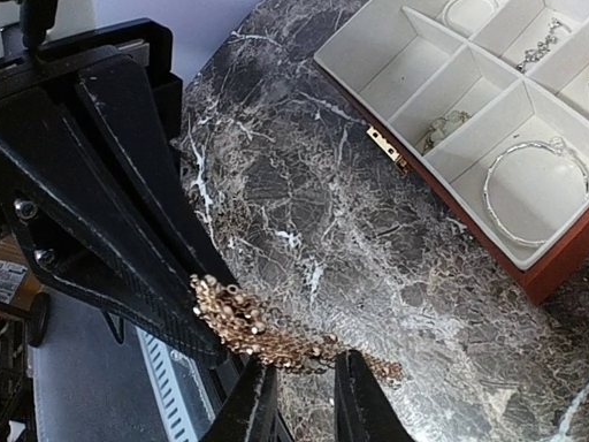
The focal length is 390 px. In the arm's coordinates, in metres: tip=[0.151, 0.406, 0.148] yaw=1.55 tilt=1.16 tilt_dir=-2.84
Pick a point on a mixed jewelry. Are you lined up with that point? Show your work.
Mixed jewelry: at (557, 145)
Spot straight below the gripper: (305, 366)
Gap right in the image ≈ 0.090 m
Gap up in the image ≈ 0.114 m
Image right, in the arm's axes = (cos(yaw), sin(yaw)) = (cos(1.55), sin(1.55)) = (0.021, 1.000)
Image up, in the arm's axes = (-sin(yaw), cos(yaw)) = (-1.000, 0.021)
Move = gap right · image right + gap up · image up = 0.090 · (0.021, 1.000) + 0.114 · (-1.000, 0.021) = (-0.112, 0.092) m
Target = tip + move = (0.151, 0.406) + (-0.112, 0.092) = (0.039, 0.498) m
Length of the move = √((-0.112)² + 0.092²) = 0.145 m
Lined up (within 0.02 m)? 0.145 ≥ 0.02, so no
